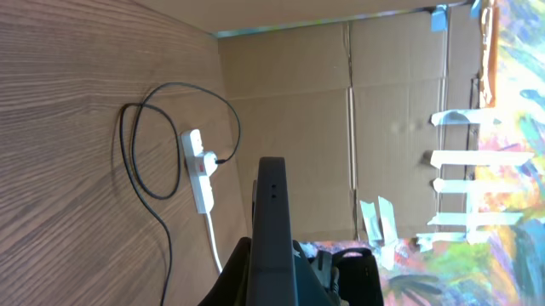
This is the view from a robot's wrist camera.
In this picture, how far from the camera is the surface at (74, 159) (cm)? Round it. 34 centimeters
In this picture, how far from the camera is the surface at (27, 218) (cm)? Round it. 28 centimeters
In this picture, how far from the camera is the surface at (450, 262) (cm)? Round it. 111 centimeters
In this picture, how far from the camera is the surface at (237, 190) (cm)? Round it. 104 centimeters
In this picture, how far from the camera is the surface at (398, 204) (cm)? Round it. 106 centimeters
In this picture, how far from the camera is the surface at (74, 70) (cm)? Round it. 35 centimeters
